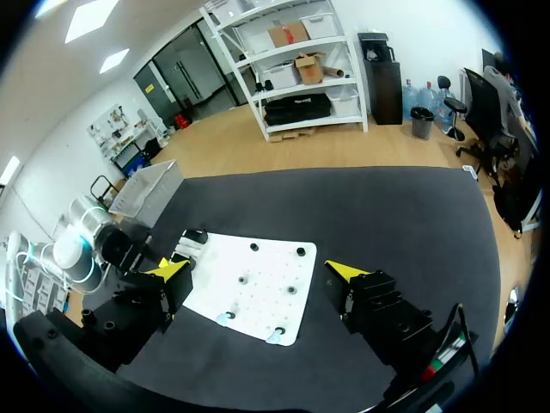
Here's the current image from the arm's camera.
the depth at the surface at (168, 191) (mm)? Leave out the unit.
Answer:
533
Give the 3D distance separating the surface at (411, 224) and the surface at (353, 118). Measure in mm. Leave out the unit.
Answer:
1706
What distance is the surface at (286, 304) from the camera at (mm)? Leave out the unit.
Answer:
223
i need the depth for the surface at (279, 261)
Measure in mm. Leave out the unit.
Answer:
271
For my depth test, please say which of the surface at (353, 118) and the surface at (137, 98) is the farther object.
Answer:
surface at (137, 98)
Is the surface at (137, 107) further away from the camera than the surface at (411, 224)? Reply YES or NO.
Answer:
YES.
